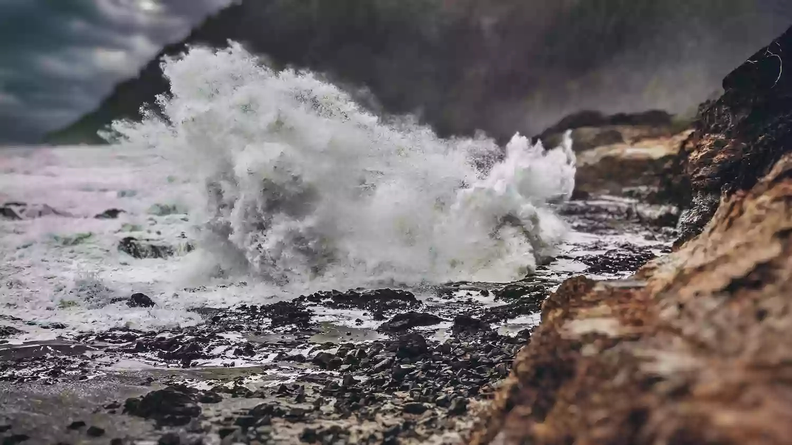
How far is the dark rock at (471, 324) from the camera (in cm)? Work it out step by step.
Opposite edges: (452, 326), (490, 326)
Physical size ≈ 34.1 cm
Apparent size = 490 - 452 = 38 px
Focal length ≈ 510 px
Distance = focal length * physical size / apparent size = 510 * 34.1 / 38 = 457.7 cm
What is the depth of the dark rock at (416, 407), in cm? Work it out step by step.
Opposite edges: (402, 407), (427, 408)
Physical size ≈ 13.3 cm
Apparent size = sqrt((427 - 402)^2 + (408 - 407)^2) = 25 px
Distance = focal length * physical size / apparent size = 510 * 13.3 / 25 = 271.3 cm
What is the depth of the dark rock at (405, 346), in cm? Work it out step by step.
Opposite edges: (388, 348), (425, 341)
Physical size ≈ 27.9 cm
Apparent size = sqrt((425 - 388)^2 + (348 - 341)^2) = 38 px
Distance = focal length * physical size / apparent size = 510 * 27.9 / 38 = 374.4 cm
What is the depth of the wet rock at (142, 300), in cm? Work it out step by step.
Opposite edges: (126, 303), (155, 304)
Physical size ≈ 31.2 cm
Apparent size = sqrt((155 - 126)^2 + (304 - 303)^2) = 29 px
Distance = focal length * physical size / apparent size = 510 * 31.2 / 29 = 548.7 cm
